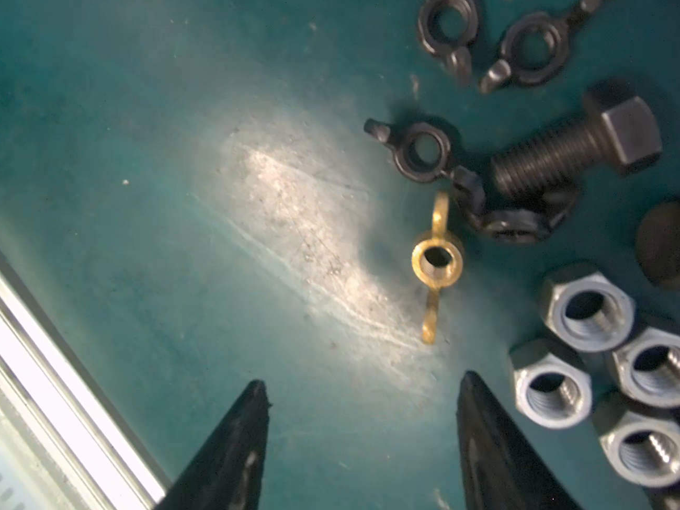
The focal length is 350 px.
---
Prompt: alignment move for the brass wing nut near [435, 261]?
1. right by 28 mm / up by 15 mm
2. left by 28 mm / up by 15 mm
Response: 1.

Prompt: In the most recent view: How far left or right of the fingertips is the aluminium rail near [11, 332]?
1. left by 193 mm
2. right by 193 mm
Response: 1.

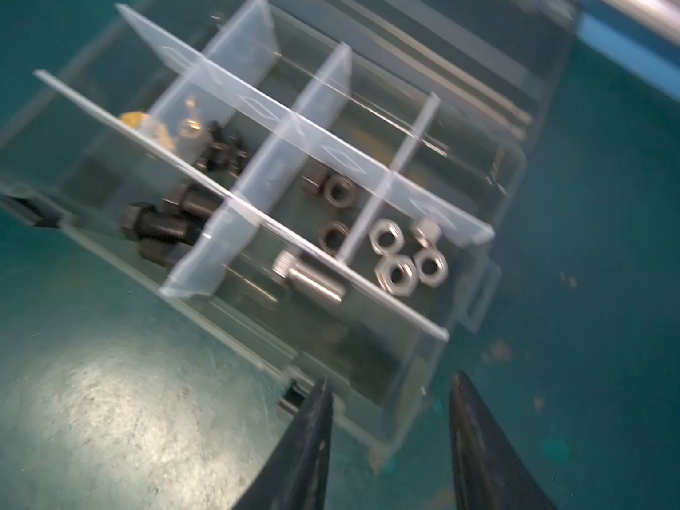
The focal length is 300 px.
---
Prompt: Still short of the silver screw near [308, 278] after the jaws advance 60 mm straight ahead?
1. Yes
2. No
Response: 1.

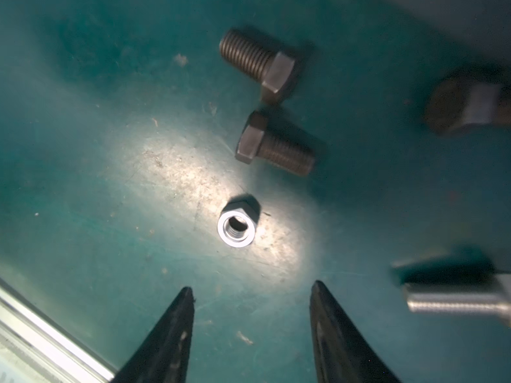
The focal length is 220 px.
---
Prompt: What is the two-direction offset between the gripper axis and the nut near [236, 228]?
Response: Left by 8 mm / up by 0 mm.

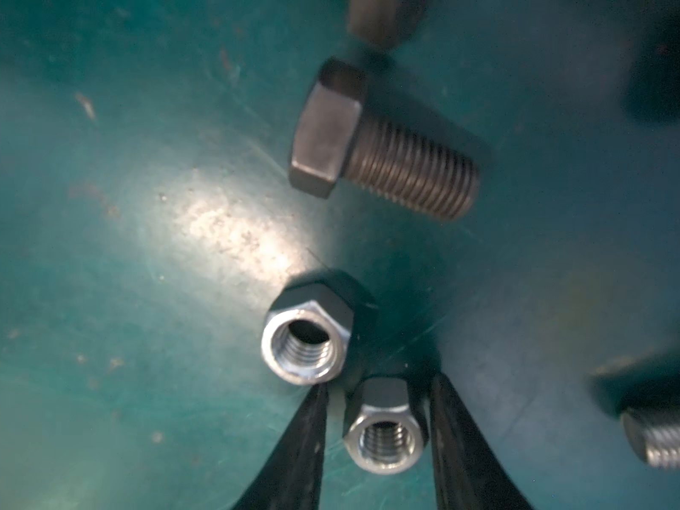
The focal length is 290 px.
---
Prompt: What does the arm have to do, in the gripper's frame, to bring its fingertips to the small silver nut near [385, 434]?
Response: Right by 1 mm / down by 3 mm / back by 5 mm.

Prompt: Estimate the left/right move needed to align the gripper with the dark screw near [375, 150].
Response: Left by 3 mm.

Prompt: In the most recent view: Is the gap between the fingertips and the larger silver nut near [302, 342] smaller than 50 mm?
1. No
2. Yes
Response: 2.

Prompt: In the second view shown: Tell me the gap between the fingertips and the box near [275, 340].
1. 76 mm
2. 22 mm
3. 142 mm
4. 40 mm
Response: 3.

